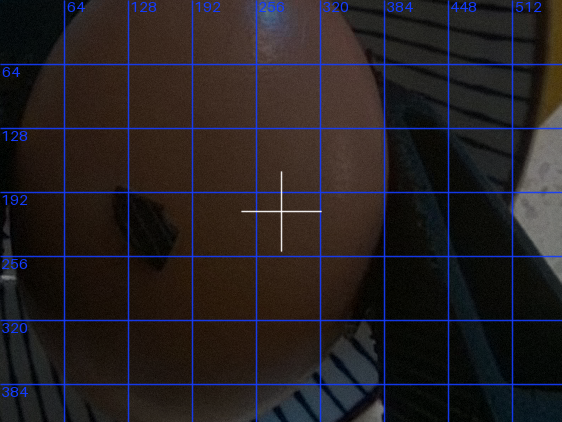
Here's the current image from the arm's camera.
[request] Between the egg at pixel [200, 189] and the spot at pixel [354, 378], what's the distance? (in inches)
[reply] 2 in
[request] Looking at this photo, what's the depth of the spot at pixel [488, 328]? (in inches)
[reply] 4 in
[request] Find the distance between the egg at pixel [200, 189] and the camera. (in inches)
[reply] 4 in
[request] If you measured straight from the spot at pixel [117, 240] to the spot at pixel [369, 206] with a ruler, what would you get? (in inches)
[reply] 1 in
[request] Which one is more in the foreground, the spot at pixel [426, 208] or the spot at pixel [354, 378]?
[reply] the spot at pixel [426, 208]
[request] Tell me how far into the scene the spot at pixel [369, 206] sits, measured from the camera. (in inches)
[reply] 4 in
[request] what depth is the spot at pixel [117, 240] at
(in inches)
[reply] 4 in
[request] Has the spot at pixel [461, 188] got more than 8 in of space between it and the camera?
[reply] nope
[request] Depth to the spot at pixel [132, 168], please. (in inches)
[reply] 4 in
